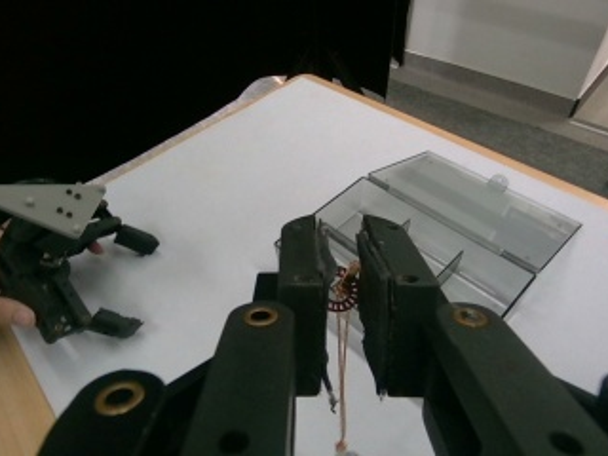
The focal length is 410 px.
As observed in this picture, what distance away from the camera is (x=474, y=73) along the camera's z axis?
1745 mm

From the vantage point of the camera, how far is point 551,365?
1.054ft

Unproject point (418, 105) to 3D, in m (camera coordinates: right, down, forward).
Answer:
(0.487, -0.520, 1.746)

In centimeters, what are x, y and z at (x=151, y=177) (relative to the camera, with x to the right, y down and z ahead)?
(-19.3, -6.4, 52.2)

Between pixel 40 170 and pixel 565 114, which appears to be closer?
pixel 40 170

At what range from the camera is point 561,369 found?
31.8cm

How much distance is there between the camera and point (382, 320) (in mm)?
81

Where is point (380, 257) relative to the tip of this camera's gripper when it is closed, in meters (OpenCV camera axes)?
(0.007, 0.000, -0.025)

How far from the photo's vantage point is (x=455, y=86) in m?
1.81

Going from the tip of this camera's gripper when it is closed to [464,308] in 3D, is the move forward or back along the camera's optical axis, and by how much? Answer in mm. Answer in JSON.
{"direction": "back", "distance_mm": 39}

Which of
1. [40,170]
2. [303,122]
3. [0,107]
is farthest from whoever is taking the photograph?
[40,170]

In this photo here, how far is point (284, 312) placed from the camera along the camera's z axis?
0.236 ft

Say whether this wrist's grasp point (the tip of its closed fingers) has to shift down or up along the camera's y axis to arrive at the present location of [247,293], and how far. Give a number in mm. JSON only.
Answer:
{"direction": "down", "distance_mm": 56}

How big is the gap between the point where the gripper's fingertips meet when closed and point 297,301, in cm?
3.7

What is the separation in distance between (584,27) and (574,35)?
3.4 centimetres

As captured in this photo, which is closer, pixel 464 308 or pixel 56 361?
pixel 464 308

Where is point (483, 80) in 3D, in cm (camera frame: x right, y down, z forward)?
(75.8, -62.2, 173.3)

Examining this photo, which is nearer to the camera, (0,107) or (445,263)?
(445,263)

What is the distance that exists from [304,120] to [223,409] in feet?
1.83

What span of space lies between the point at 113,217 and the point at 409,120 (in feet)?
1.34

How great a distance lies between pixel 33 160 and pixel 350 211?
109.4 cm

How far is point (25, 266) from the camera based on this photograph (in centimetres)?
32.4

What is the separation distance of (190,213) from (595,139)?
160.9 centimetres

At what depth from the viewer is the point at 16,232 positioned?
12.38 inches

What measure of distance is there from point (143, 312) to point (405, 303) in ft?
1.18

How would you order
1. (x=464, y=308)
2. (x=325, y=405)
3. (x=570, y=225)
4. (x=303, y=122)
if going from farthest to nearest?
(x=303, y=122) > (x=570, y=225) > (x=325, y=405) > (x=464, y=308)

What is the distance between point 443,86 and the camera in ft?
5.96
